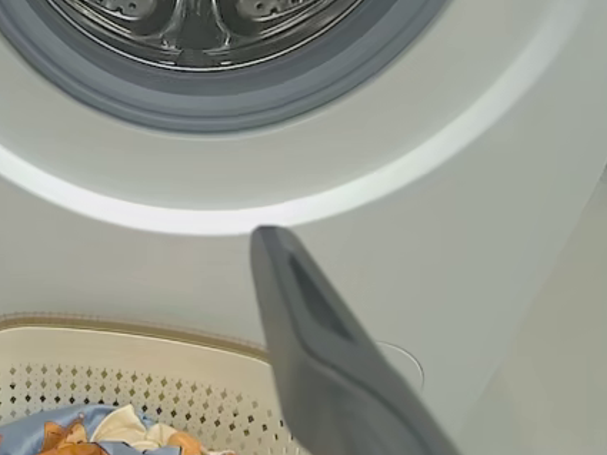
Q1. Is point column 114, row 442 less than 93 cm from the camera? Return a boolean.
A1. True

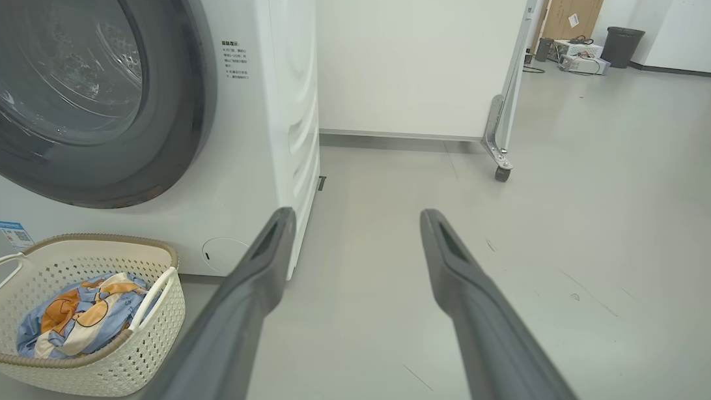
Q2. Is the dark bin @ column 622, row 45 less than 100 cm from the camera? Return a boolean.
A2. False

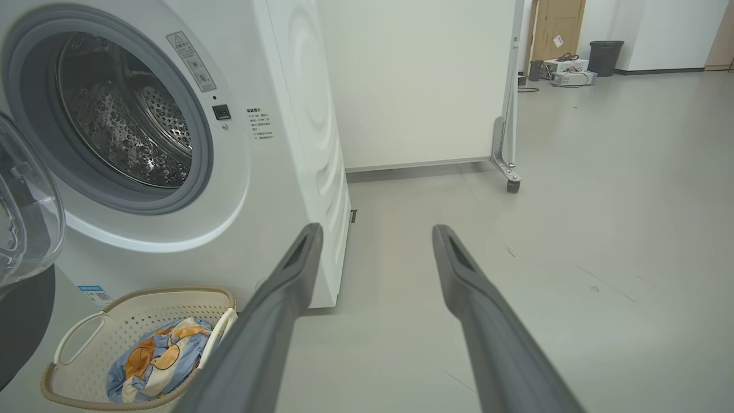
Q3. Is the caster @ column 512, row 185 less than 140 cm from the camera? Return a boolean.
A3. True

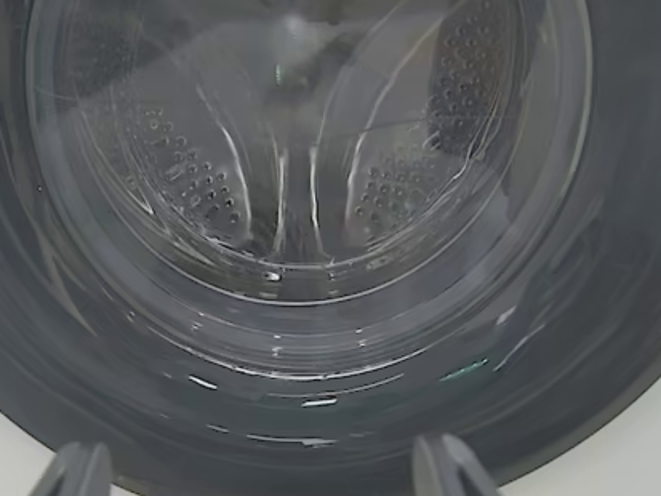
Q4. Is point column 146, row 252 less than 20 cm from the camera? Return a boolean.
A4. False

